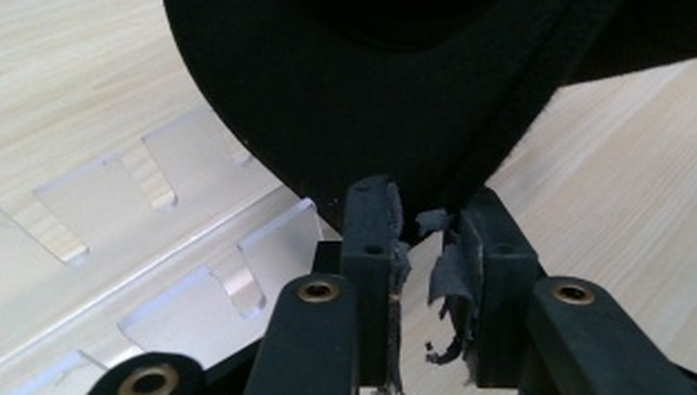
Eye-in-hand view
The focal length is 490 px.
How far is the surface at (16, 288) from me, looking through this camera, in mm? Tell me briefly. Estimated at 183 mm.
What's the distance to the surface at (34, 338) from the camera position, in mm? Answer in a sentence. The surface at (34, 338) sits about 203 mm away.
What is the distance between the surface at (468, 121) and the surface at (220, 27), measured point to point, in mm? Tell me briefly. 102 mm
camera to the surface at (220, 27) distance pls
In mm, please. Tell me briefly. 171 mm or so.
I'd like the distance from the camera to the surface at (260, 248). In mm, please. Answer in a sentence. The surface at (260, 248) sits about 155 mm away.
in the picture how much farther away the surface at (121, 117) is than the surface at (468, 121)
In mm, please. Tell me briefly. 185 mm.
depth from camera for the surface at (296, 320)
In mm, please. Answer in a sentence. That's 67 mm.
